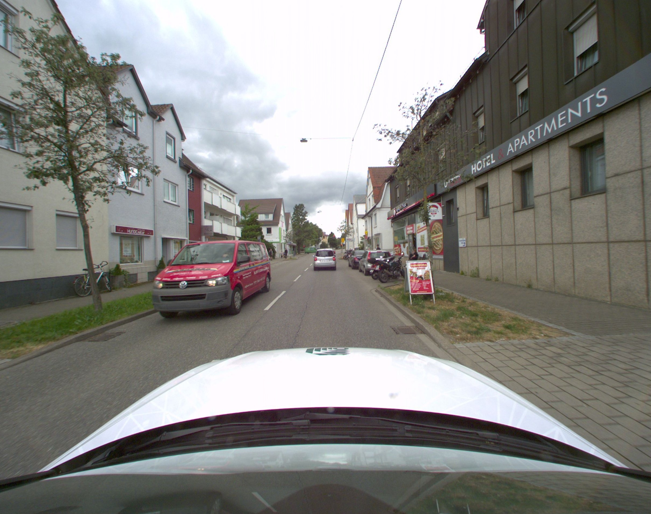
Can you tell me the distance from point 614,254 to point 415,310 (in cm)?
449

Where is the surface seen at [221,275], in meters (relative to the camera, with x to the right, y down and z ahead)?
(-2.60, 0.45, 6.49)

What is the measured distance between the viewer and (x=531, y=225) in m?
8.05

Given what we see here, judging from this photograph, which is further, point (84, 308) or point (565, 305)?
point (84, 308)

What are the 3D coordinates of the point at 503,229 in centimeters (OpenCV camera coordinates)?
(633, -97, 934)

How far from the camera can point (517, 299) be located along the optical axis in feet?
22.2

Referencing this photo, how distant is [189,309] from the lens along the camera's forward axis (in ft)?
23.1

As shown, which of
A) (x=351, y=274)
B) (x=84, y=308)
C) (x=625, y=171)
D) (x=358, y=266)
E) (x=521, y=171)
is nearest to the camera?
(x=625, y=171)

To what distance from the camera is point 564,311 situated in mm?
5425

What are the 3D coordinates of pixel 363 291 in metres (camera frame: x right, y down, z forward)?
(1.34, 1.21, 9.35)

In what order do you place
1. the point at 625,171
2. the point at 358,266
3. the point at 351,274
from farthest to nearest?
the point at 358,266
the point at 351,274
the point at 625,171

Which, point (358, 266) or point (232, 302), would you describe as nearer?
point (232, 302)

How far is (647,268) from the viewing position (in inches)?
205

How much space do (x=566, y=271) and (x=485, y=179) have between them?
4655 millimetres

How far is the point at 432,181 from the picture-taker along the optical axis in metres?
6.58

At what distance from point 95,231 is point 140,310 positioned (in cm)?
606

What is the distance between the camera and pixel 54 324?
5.70m

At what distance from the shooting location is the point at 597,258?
6156 millimetres

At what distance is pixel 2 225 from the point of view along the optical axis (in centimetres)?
759

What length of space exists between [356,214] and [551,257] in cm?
4666

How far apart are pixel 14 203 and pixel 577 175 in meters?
15.8

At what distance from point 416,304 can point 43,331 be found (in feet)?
26.7

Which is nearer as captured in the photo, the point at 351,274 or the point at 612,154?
the point at 612,154
